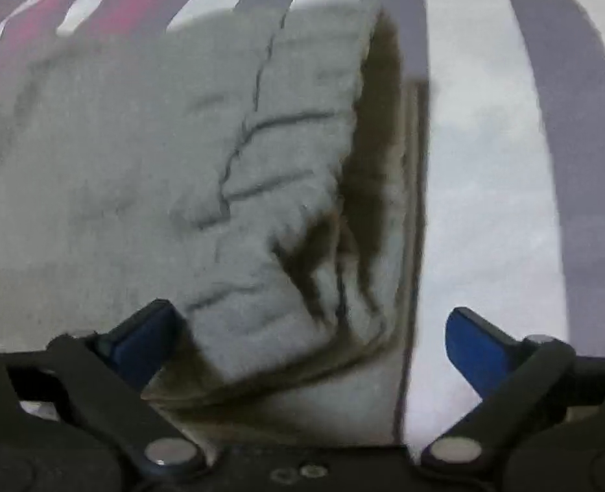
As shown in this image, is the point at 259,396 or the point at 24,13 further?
the point at 24,13

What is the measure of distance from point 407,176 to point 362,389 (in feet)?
0.270

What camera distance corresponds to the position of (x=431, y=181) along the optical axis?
7.24 inches

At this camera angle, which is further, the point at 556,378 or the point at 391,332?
the point at 391,332

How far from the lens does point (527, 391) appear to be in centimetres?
7.1

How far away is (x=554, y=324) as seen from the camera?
13.9cm

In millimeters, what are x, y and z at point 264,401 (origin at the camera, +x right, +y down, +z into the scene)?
(-10, 43, 128)

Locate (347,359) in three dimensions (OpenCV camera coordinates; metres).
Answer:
(0.012, 0.032, 0.131)

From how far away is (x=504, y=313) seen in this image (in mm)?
146

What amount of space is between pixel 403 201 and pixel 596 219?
75 millimetres

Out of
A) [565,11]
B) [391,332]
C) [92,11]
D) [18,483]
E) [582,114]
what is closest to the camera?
[18,483]

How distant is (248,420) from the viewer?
12.6 centimetres

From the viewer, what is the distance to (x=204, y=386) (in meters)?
0.120

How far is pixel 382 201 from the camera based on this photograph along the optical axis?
0.544 ft

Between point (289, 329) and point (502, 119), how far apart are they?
13.9 cm

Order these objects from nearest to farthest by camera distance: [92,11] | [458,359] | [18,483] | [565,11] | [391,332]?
[18,483]
[458,359]
[391,332]
[565,11]
[92,11]

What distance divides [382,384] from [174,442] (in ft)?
0.263

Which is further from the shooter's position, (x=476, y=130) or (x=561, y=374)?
(x=476, y=130)

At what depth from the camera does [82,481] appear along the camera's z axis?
0.168ft

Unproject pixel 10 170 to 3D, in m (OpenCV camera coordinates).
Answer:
(-0.175, -0.041, 0.248)

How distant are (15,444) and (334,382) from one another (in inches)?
3.54

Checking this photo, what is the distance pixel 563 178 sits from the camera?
16.8 cm

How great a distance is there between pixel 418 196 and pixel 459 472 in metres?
0.137
